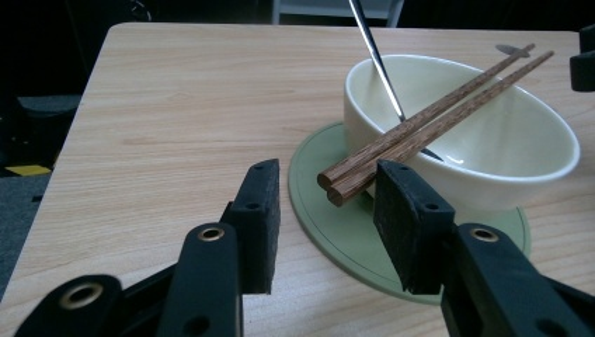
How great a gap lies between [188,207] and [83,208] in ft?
0.187

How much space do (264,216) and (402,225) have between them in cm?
3.6

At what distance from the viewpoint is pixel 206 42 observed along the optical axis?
0.345m

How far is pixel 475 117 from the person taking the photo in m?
0.205

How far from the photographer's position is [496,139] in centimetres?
19.7

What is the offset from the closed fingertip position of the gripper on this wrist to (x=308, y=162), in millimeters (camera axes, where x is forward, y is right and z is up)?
(102, -2, 11)

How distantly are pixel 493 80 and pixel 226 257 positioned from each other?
0.208 m

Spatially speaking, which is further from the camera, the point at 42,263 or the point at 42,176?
the point at 42,176

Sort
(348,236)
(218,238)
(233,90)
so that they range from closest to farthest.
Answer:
(218,238) < (348,236) < (233,90)

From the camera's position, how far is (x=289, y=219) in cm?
18.1

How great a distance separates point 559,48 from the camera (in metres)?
0.491

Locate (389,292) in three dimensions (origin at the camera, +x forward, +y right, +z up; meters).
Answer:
(0.154, 0.047, -0.063)

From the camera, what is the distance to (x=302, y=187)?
0.644 ft

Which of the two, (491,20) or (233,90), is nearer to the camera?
(233,90)

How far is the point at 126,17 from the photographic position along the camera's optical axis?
981mm

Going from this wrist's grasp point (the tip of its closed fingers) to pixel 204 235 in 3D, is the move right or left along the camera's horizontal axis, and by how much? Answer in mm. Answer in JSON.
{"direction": "left", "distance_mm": 31}

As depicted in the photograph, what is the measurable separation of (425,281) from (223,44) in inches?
13.40

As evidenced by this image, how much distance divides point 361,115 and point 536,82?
36.6 cm

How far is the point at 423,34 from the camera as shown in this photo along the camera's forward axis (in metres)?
0.460

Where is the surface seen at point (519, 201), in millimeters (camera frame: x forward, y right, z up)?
(138, 103, -15)

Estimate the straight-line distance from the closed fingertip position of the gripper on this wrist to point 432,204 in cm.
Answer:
4.5

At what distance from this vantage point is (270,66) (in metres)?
0.321

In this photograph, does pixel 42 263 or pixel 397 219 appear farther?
pixel 42 263

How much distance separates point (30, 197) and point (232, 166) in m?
1.056

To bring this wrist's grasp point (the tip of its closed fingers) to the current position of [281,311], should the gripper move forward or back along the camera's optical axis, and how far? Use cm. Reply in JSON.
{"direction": "forward", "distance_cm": 3.0}

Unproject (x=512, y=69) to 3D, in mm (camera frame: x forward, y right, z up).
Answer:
(396, 285, 130)

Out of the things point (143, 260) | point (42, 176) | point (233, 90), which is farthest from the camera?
point (42, 176)
